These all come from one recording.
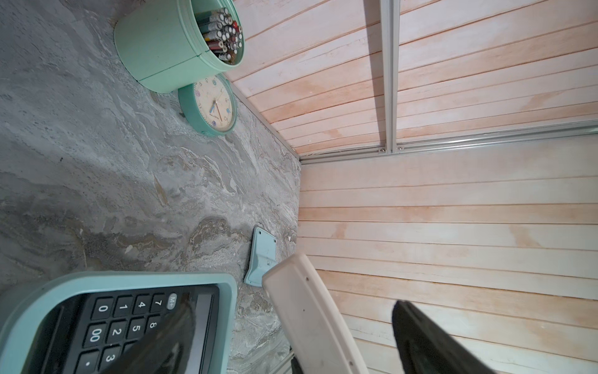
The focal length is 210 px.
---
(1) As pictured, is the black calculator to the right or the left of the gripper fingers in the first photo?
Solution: left
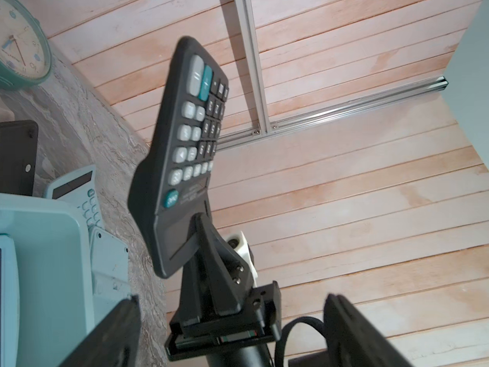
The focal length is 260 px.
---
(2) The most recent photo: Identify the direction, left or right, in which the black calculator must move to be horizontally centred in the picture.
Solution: right
